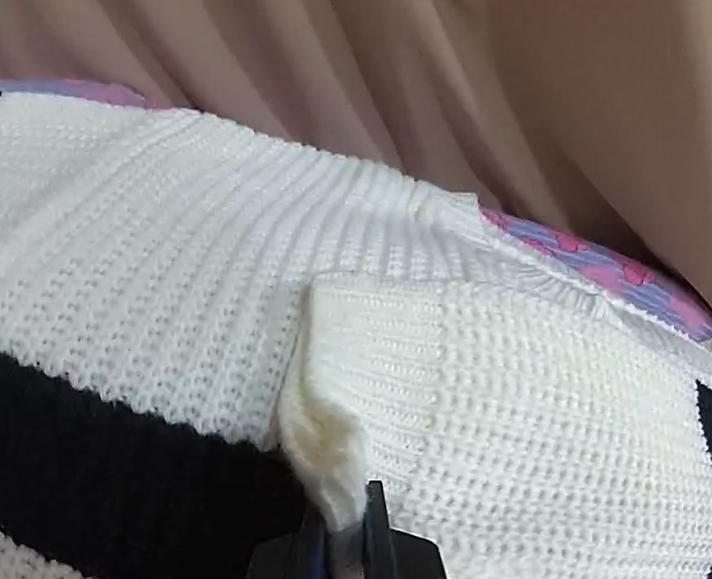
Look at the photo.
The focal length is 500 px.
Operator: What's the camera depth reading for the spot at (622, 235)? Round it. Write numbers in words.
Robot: twenty-nine centimetres
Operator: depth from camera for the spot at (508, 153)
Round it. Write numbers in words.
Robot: twenty-nine centimetres
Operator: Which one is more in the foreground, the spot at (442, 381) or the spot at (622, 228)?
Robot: the spot at (442, 381)
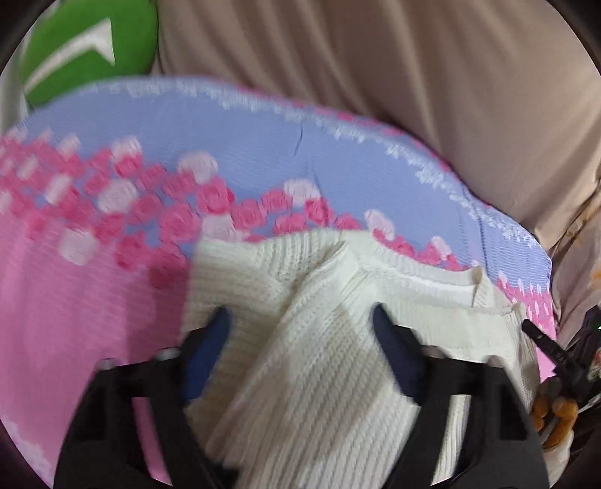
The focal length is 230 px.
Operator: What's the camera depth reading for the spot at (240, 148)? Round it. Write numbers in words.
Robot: twenty-two centimetres
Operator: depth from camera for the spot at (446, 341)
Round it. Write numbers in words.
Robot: eighteen centimetres
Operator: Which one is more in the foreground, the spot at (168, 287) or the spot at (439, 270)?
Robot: the spot at (168, 287)
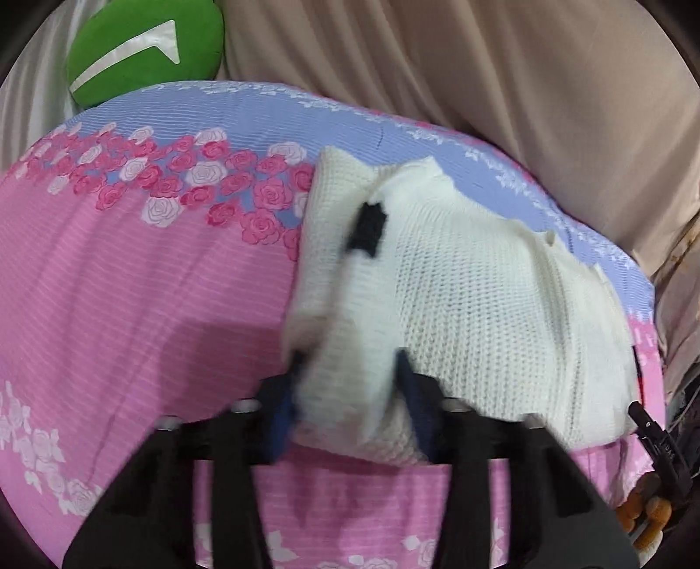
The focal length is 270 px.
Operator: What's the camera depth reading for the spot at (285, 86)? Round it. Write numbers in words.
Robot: thirty-one centimetres
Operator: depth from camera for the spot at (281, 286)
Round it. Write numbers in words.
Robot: seventeen centimetres
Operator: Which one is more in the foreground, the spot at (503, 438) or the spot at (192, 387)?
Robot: the spot at (503, 438)
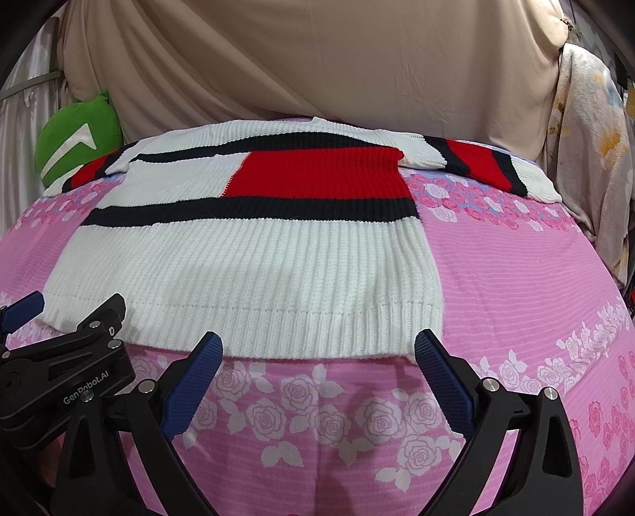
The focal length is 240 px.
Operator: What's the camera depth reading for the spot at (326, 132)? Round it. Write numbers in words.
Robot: thirty-five centimetres
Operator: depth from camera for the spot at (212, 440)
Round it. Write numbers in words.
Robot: ten centimetres
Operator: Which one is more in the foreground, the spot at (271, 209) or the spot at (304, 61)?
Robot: the spot at (271, 209)
